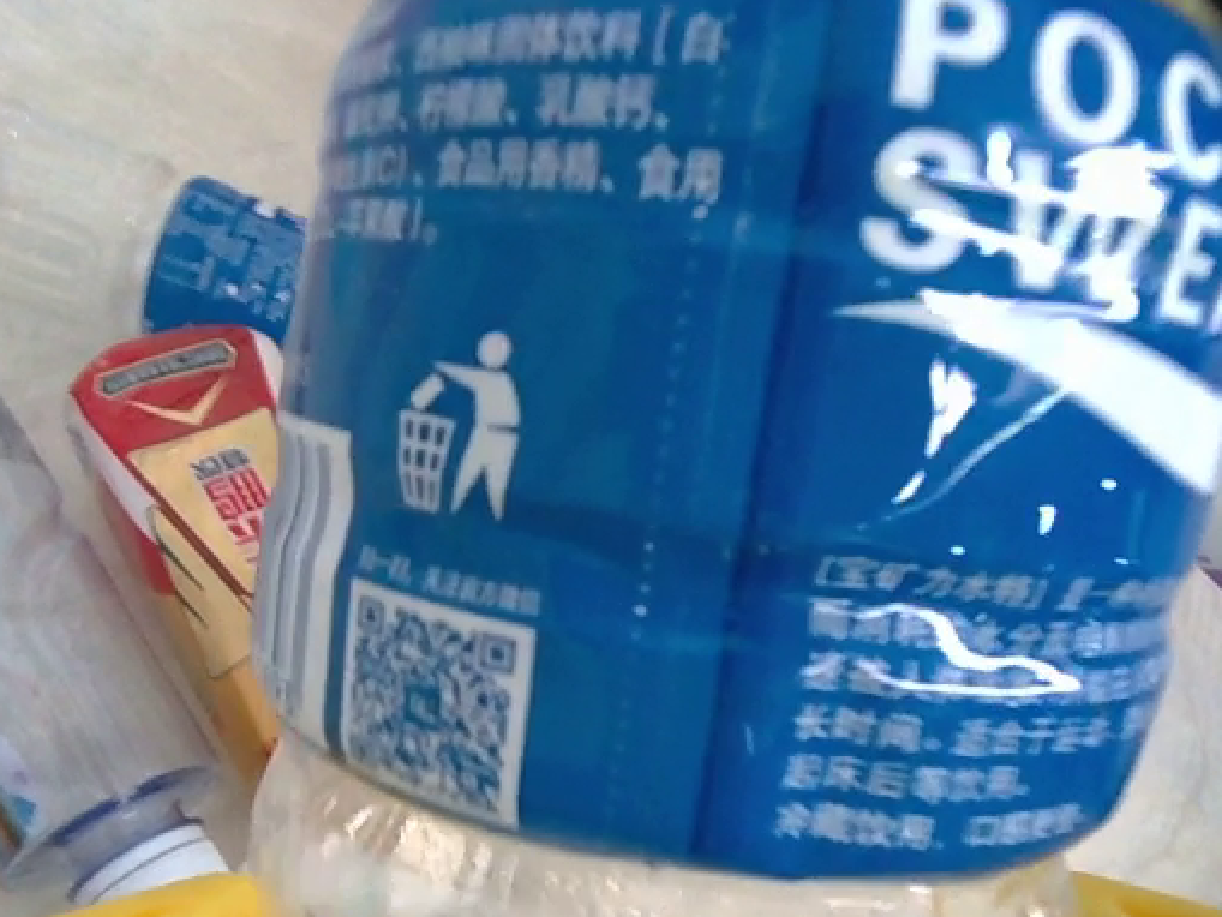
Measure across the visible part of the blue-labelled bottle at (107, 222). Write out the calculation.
Real span: about 6.2 cm
Edge pixels: (69, 321), (135, 151)
Apparent span = sqrt((135 - 69)^2 + (321 - 151)^2) = 182 px
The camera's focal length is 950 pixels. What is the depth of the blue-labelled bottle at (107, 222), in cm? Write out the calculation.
Depth = focal length * real span / apparent span = 950 * 6.2 / 182 = 32.4 cm
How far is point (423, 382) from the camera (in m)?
0.070
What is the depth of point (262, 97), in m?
0.451
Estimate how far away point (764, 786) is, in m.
0.066
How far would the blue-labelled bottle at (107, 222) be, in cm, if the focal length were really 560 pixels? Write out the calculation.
Depth = focal length * real span / apparent span = 560 * 6.2 / 182 = 19.1 cm
